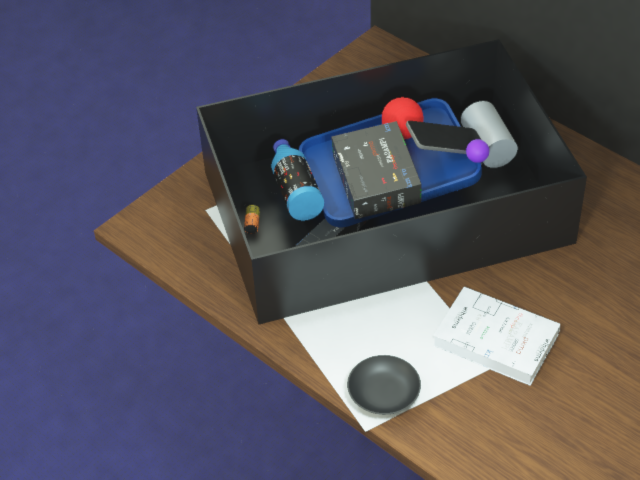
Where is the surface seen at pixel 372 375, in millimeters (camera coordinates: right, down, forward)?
(88, 227, 2200)

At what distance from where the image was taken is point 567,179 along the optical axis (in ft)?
7.708

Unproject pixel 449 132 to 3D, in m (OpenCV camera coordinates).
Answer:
(0.240, -0.199, 2.438)

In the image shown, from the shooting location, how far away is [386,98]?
255.0cm

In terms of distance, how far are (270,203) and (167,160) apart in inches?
58.66

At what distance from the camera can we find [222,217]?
2.442 meters

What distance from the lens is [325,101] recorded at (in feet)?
8.230

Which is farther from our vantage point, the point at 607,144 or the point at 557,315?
the point at 607,144

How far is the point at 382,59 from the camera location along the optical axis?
2.768m

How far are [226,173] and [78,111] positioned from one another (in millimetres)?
1664

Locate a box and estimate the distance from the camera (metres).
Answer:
(376, 170), 2.341 metres

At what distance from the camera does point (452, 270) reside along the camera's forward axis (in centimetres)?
234.3

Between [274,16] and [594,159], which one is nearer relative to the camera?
[594,159]

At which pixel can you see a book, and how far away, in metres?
(496,335), 2.220 metres

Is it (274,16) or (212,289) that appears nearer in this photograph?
(212,289)

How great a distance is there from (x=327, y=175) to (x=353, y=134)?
0.368 ft

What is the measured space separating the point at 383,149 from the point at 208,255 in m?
0.373

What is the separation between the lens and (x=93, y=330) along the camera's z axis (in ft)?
11.441

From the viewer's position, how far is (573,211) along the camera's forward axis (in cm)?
232.6
